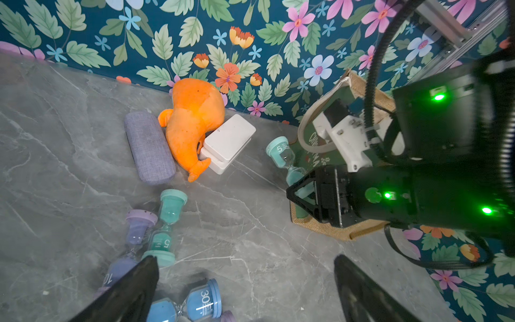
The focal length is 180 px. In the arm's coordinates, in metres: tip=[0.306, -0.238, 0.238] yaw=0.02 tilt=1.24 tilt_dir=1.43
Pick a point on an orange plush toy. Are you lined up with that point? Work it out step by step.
Orange plush toy: at (192, 122)
Going straight down, the gripper lands at: (183, 306)
Error right in the image ~ -0.055 m, ignoring height (the point only appears right of the landing spot because of the viewpoint)
Error up in the image ~ 0.269 m
Image right, in the arm's axes = (cos(yaw), sin(yaw)) = (cos(0.02), sin(0.02)) = (1.000, 0.020)
Image up, in the arm's axes = (-sin(yaw), cos(yaw)) = (-0.020, 1.000)
Move = error right * image right + error up * image up = -0.055 * (1.000, 0.020) + 0.269 * (-0.020, 1.000) = (-0.060, 0.268) m
Target = tip + move = (0.306, -0.238) + (-0.060, 0.268) = (0.246, 0.030) m
Length of the move = sqrt((-0.060)**2 + 0.268**2) = 0.275 m
Lined up (within 0.02 m)? 0.275 >= 0.02, so no
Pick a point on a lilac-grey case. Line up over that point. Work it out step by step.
Lilac-grey case: at (149, 148)
Going straight down, the gripper lands at: (183, 306)
Error right in the image ~ -0.111 m
Error up in the image ~ 0.205 m
Image right, in the arm's axes = (cos(yaw), sin(yaw)) = (cos(0.02), sin(0.02)) = (1.000, 0.020)
Image up, in the arm's axes = (-sin(yaw), cos(yaw)) = (-0.020, 1.000)
Move = error right * image right + error up * image up = -0.111 * (1.000, 0.020) + 0.205 * (-0.020, 1.000) = (-0.115, 0.203) m
Target = tip + move = (0.306, -0.238) + (-0.115, 0.203) = (0.191, -0.035) m
Length of the move = sqrt((-0.115)**2 + 0.203**2) = 0.233 m
Lined up already (within 0.02 m)? 0.233 >= 0.02, so no
